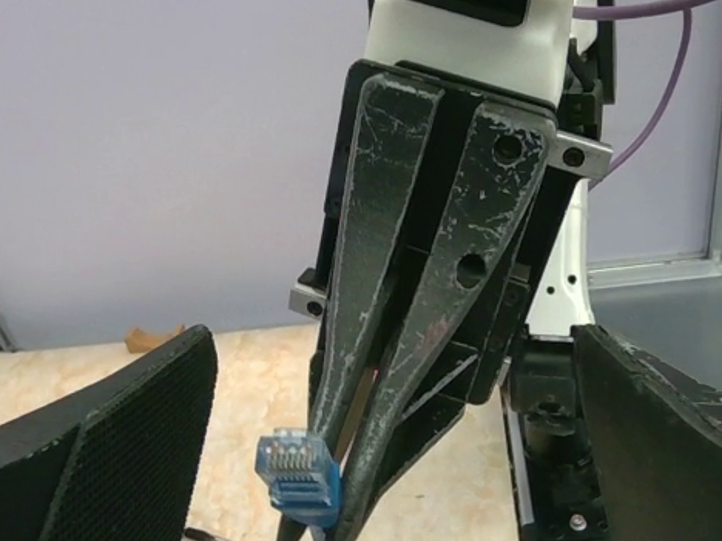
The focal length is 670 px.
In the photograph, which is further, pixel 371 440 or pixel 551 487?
pixel 551 487

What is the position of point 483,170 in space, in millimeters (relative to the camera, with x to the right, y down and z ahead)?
(32, -26, 170)

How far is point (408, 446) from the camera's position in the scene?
0.196m

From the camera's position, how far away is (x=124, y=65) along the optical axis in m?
0.775

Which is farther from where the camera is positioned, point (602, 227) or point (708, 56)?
point (602, 227)

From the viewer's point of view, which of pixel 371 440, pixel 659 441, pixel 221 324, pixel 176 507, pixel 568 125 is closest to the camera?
pixel 659 441

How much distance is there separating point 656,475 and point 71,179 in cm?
87.6

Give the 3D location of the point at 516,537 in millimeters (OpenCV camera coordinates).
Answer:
(132, 227, 564)

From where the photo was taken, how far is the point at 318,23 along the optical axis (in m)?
0.726

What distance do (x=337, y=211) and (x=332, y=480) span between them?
0.083 metres

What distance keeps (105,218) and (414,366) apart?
80.5 cm

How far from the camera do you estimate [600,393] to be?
12.9 cm

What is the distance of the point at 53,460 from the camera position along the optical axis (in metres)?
0.081

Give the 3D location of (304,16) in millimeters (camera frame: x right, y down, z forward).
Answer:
(-61, -278, 724)

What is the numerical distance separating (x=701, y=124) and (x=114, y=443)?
80.3 centimetres

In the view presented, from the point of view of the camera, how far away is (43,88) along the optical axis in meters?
0.800

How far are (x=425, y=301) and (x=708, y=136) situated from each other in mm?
720

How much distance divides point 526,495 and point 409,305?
1.554 ft

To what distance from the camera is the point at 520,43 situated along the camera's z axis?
178 millimetres

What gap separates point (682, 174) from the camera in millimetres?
784

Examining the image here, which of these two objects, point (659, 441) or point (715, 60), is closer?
point (659, 441)

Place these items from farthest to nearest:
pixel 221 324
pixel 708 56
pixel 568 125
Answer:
1. pixel 221 324
2. pixel 708 56
3. pixel 568 125

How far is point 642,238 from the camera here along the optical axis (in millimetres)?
836
